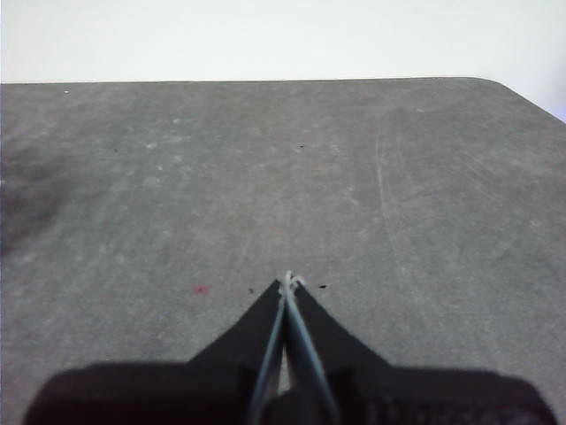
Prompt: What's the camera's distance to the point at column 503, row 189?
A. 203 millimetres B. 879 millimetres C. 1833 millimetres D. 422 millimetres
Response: D

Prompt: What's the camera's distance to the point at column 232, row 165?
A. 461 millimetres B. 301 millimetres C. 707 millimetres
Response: A

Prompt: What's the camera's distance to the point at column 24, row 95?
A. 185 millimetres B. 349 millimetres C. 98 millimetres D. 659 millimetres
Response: D

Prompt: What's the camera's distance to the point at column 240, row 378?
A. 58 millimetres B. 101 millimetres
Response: A

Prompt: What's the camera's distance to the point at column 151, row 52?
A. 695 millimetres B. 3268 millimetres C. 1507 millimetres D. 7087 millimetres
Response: A

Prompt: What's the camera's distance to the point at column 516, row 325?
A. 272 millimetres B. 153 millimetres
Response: A

